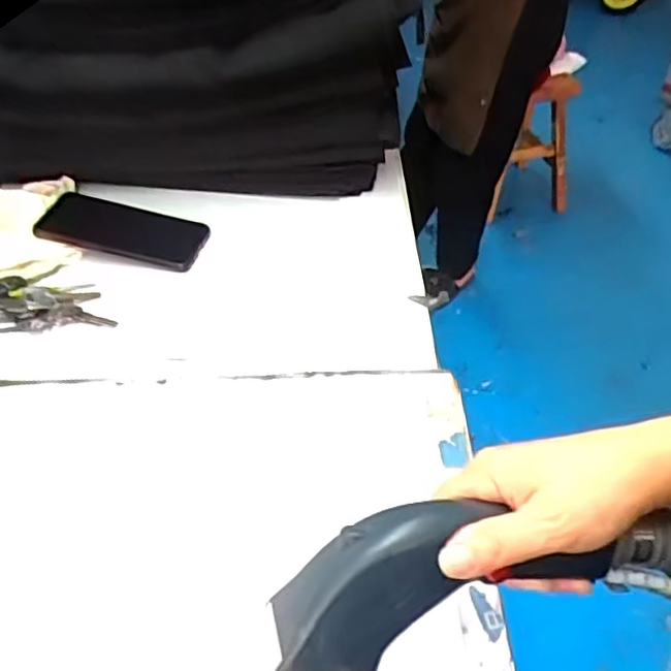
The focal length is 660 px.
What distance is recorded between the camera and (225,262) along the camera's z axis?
697mm

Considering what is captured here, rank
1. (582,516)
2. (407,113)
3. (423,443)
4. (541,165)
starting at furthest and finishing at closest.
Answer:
(541,165) → (407,113) → (423,443) → (582,516)

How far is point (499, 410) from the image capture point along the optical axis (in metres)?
1.748

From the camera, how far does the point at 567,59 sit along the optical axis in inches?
82.80

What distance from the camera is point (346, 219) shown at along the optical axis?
2.570 ft

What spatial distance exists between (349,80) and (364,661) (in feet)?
1.763

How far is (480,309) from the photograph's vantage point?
6.566 ft

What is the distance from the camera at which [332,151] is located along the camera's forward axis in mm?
717

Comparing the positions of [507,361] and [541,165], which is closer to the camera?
[507,361]

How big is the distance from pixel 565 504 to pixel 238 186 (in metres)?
0.557

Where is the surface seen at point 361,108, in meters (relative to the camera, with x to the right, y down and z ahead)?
(0.027, -0.232, 0.677)

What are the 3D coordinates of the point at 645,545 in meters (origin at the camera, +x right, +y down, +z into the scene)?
(0.169, 0.114, 0.359)

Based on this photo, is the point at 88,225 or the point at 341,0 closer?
the point at 341,0

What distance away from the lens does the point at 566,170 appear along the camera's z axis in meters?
2.371

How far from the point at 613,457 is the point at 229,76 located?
0.482m

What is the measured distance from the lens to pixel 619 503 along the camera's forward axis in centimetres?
32.0

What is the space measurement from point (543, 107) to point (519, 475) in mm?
1990

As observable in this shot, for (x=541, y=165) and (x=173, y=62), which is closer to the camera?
(x=173, y=62)

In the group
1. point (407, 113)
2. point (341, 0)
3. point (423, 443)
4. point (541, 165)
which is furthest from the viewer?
point (541, 165)

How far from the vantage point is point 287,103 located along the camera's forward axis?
0.654 meters

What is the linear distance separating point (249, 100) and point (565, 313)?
65.54 inches

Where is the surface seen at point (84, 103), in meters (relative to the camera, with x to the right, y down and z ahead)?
(-0.256, -0.236, 0.671)

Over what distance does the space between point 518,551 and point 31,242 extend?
574 mm
